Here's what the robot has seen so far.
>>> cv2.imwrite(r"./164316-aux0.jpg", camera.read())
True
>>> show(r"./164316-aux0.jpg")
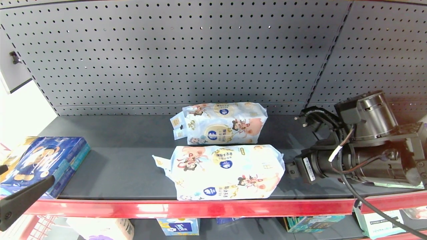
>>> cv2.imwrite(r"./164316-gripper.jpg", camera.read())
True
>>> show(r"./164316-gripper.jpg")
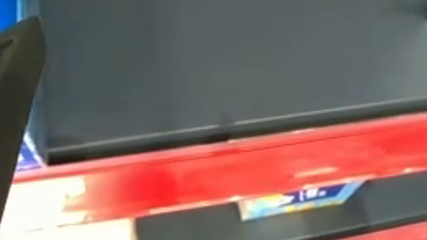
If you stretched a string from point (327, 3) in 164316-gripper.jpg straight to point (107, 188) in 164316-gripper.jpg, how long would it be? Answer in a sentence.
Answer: distance from point (327, 3) in 164316-gripper.jpg to point (107, 188) in 164316-gripper.jpg is roughly 16.6 centimetres
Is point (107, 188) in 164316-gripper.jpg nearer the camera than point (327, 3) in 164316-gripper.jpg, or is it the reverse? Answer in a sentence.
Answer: Looking at point (107, 188) in 164316-gripper.jpg and point (327, 3) in 164316-gripper.jpg, what sits nearer the lens is point (107, 188) in 164316-gripper.jpg.
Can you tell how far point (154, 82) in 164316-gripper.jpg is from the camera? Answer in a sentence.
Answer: From the look of it, point (154, 82) in 164316-gripper.jpg is 28.7 centimetres from the camera.
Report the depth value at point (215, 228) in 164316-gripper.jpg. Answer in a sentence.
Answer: From where the picture was taken, point (215, 228) in 164316-gripper.jpg is about 67.9 centimetres away.
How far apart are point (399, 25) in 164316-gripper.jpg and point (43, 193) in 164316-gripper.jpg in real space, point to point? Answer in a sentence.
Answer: Point (399, 25) in 164316-gripper.jpg and point (43, 193) in 164316-gripper.jpg sit about 21.9 centimetres from each other.
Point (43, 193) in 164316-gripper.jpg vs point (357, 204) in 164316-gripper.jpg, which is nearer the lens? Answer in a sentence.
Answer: Of point (357, 204) in 164316-gripper.jpg and point (43, 193) in 164316-gripper.jpg, the one nearer the lens is point (43, 193) in 164316-gripper.jpg.
